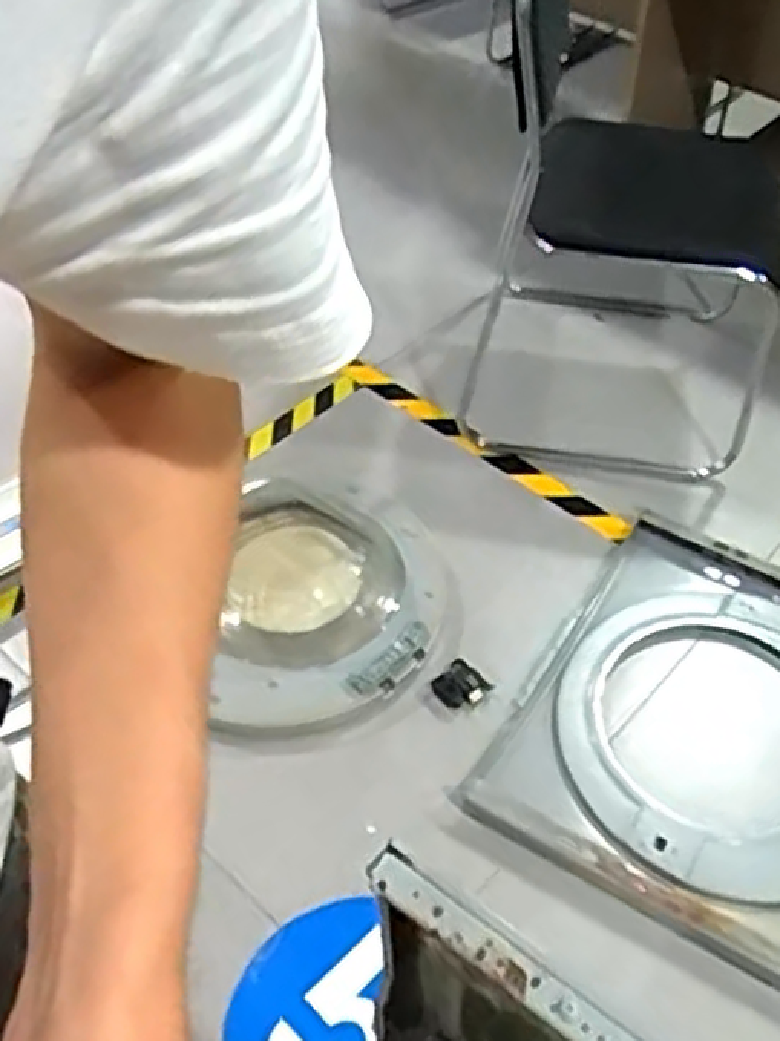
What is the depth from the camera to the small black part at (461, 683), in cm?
137.0
